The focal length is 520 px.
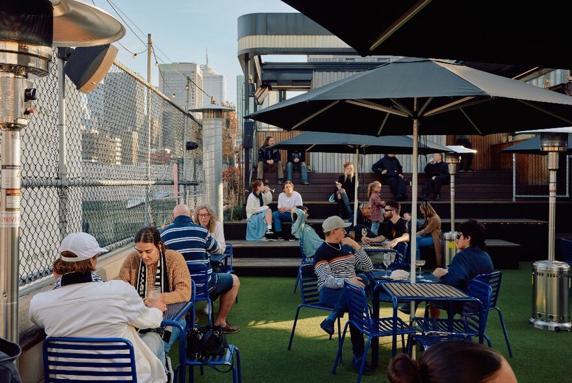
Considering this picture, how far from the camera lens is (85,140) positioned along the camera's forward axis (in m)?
5.48

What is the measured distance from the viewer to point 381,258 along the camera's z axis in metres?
7.54

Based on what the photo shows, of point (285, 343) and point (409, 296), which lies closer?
point (409, 296)

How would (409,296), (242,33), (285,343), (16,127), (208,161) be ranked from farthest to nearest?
(242,33)
(208,161)
(285,343)
(409,296)
(16,127)

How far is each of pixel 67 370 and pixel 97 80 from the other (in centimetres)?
266

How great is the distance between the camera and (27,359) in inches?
124

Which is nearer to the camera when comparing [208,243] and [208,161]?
[208,243]

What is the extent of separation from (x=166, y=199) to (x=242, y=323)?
3.07 metres

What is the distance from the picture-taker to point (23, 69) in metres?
2.51

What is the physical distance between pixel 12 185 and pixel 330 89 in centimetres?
267

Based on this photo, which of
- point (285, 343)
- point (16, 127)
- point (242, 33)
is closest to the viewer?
point (16, 127)

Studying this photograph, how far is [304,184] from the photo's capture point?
50.0 ft

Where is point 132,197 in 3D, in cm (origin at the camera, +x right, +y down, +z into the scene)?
(-215, 9, 724)

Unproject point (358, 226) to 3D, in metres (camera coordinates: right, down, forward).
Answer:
(1.27, 0.62, 9.06)

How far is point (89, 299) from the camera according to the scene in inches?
113

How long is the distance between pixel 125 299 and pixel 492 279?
3856 millimetres

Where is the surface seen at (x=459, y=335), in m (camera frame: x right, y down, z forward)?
(1.48, 1.23, 4.43)

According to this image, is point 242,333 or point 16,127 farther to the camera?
point 242,333

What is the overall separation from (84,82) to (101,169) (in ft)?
5.23

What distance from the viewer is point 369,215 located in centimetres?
1091

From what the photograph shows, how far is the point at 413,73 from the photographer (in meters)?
4.41

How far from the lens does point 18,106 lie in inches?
99.5

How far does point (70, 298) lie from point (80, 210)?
2649mm
